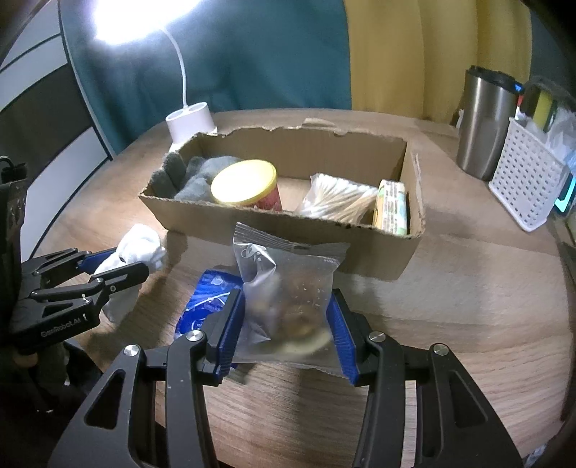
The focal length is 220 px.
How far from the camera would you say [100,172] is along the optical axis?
455 millimetres

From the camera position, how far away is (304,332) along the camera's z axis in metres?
0.114

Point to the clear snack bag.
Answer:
(288, 288)

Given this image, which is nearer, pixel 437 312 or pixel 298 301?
pixel 298 301

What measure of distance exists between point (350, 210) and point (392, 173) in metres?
0.081

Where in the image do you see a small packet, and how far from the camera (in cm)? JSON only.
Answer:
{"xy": [392, 205], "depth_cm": 15.4}

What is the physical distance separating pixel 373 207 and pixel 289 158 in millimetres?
116

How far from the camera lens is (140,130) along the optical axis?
566 mm

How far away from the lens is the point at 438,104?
338 millimetres

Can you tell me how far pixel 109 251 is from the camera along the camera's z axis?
0.166 meters

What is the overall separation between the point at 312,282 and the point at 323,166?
0.162 meters

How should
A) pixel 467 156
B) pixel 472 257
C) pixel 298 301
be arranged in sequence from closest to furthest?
pixel 298 301 < pixel 472 257 < pixel 467 156

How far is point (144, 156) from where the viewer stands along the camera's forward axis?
0.426 m

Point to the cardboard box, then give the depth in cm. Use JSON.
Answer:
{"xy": [288, 230], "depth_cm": 15.3}

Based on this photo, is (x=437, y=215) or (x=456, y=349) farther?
(x=437, y=215)

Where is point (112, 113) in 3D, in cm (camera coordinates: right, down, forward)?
(-51.8, -36.9, 43.7)

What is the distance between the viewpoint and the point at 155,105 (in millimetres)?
533

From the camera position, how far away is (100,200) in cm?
34.4

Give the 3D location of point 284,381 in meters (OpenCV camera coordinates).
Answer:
(0.000, 0.103, 0.133)

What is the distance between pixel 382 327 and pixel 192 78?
0.658 m

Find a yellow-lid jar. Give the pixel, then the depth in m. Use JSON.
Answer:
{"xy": [244, 183], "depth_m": 0.174}
